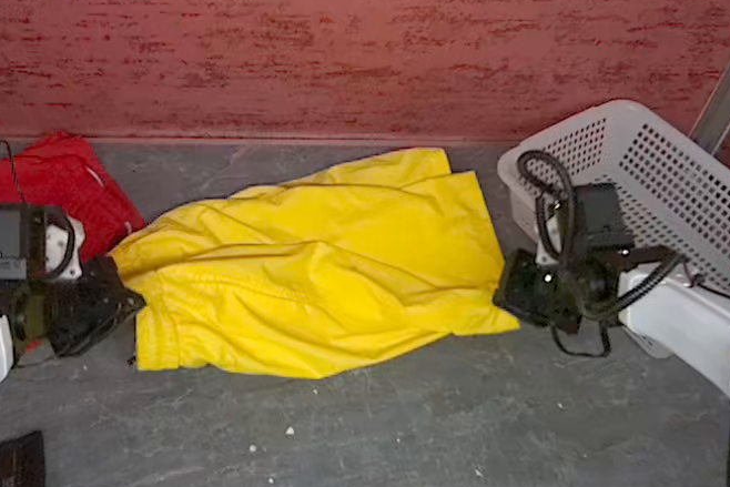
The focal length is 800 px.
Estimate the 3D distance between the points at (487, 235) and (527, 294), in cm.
20.4
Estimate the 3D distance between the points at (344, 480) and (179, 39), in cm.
62.4
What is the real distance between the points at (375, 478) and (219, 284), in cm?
28.5
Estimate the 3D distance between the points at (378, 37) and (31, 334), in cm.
65.9
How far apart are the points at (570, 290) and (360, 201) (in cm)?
41.0
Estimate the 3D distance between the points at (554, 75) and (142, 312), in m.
0.695
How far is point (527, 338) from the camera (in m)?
1.029
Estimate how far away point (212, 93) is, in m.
1.192
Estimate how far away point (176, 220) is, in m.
1.068
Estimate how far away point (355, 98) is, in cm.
120.4
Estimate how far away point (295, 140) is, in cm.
127.5
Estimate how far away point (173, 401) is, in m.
0.970
